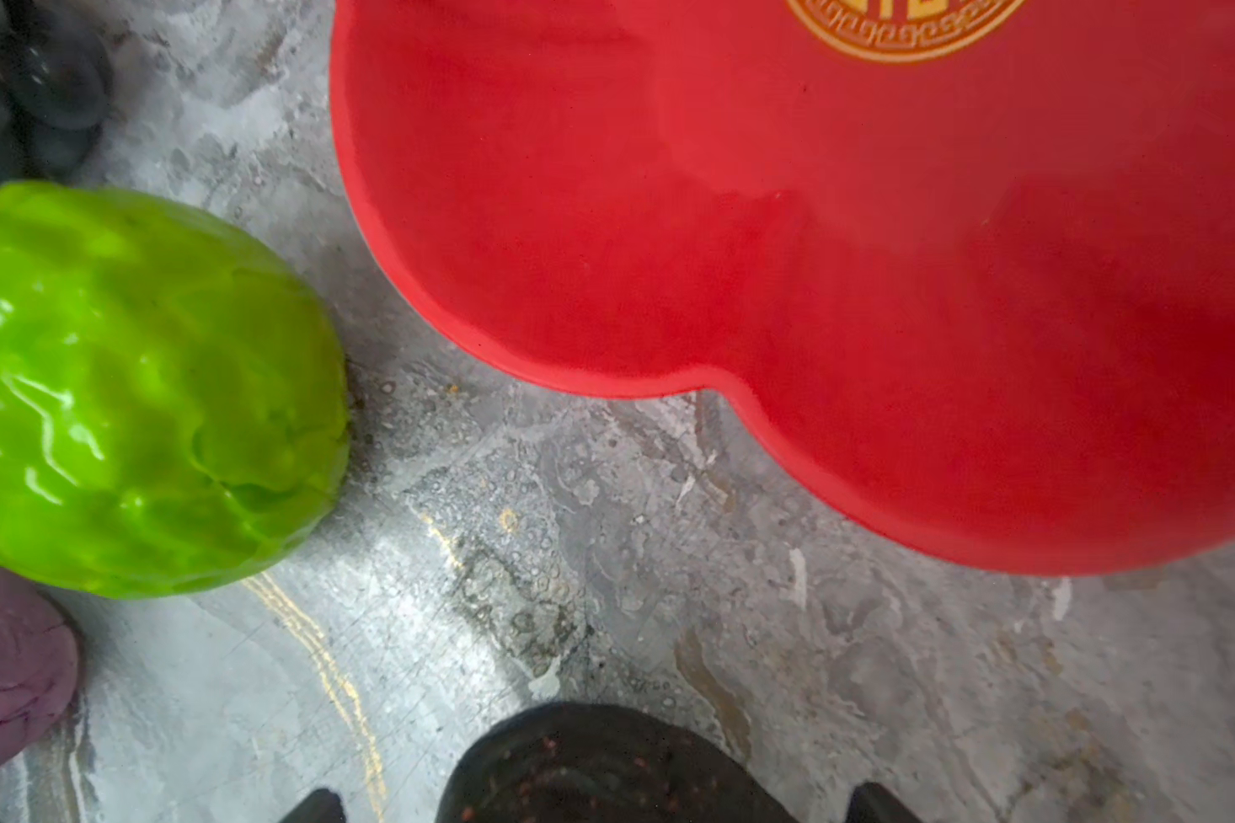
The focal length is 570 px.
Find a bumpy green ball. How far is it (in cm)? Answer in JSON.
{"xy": [93, 376], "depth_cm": 8.6}
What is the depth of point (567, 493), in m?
0.139
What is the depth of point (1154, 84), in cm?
11.6
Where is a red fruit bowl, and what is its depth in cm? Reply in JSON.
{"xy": [1031, 250], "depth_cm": 11.5}
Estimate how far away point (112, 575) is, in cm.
10.4
